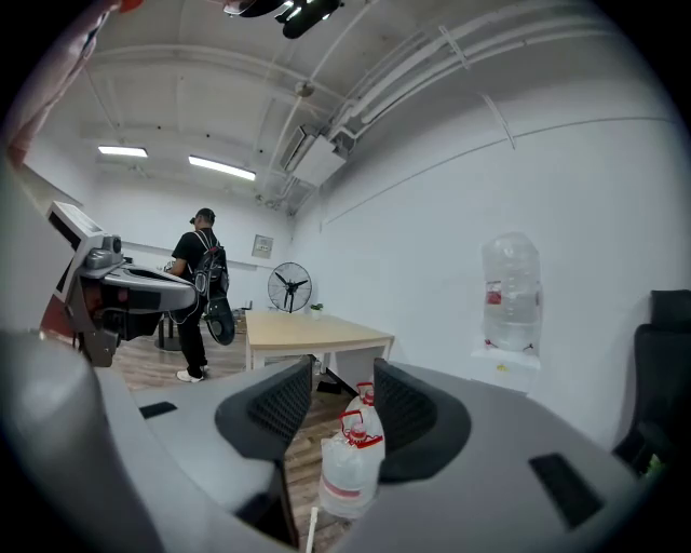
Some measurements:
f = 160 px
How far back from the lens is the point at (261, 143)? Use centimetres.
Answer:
About 209.8 cm.
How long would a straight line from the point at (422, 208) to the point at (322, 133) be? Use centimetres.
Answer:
About 166.0 cm.
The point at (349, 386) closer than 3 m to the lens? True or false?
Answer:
True
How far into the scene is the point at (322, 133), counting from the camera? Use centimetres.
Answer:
About 164.2 cm.
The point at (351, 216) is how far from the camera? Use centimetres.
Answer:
194.6 cm from the camera.
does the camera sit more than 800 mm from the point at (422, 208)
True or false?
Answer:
True
